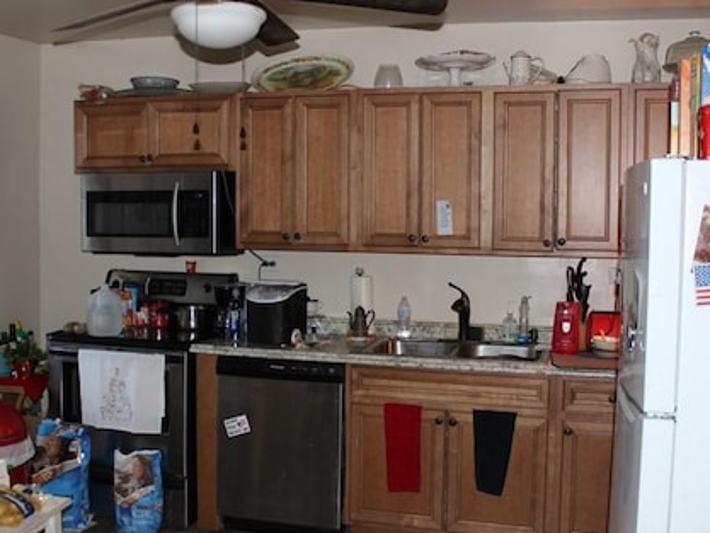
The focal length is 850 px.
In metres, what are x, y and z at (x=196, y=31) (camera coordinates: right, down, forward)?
(-0.43, -0.64, 2.26)

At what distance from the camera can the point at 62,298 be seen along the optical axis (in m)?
4.87

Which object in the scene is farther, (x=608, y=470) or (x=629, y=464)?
(x=608, y=470)

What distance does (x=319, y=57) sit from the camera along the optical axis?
13.4 ft

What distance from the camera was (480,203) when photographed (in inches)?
153

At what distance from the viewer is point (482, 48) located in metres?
4.20

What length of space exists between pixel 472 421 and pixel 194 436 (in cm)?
130

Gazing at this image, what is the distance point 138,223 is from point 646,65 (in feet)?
8.24

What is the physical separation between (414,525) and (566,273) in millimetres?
1394

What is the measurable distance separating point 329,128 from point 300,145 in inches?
6.4

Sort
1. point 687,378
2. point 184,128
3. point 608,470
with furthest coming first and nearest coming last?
point 184,128, point 608,470, point 687,378

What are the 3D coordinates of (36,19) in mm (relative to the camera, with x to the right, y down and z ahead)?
(-1577, -1223, 4093)

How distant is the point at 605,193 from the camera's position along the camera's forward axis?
3774 mm

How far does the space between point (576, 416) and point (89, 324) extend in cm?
241

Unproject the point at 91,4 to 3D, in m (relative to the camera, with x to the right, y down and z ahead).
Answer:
(-1.20, -1.19, 3.76)

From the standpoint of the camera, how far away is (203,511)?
394 cm

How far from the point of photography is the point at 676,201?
2006 millimetres

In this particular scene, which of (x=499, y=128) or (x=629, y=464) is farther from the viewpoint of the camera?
(x=499, y=128)

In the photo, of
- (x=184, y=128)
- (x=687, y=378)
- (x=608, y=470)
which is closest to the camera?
(x=687, y=378)

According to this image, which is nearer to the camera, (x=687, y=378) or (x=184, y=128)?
(x=687, y=378)

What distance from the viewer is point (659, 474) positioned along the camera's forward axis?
2.06 metres

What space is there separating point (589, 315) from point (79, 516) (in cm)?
254

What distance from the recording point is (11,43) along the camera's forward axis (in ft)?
14.9
